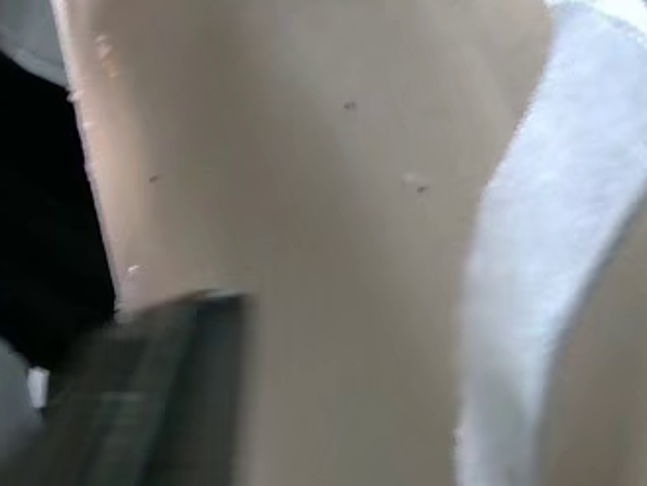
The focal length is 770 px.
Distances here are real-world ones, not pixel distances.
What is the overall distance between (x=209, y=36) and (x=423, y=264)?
0.375 ft

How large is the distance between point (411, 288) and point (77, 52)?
0.189 m

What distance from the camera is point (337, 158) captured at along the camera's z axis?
0.564ft

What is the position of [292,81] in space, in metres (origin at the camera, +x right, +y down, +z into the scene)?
(-0.007, -0.040, 0.192)

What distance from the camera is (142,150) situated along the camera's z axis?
23.2 centimetres

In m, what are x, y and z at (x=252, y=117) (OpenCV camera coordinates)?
(-0.017, -0.032, 0.199)

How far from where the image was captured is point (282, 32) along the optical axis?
0.201 m

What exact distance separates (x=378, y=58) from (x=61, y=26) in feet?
0.567

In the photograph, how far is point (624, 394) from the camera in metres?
0.106

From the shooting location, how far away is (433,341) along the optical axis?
0.135 metres

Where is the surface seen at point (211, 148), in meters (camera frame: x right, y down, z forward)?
(-0.029, -0.025, 0.208)

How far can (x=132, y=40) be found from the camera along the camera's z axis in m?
0.257

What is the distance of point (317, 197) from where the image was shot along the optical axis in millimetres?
172

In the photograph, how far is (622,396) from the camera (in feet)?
0.348

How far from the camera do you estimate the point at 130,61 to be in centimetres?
25.4

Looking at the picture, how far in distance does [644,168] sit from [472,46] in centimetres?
7.7

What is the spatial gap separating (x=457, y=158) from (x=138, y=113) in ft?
0.409

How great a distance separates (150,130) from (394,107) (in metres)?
0.094
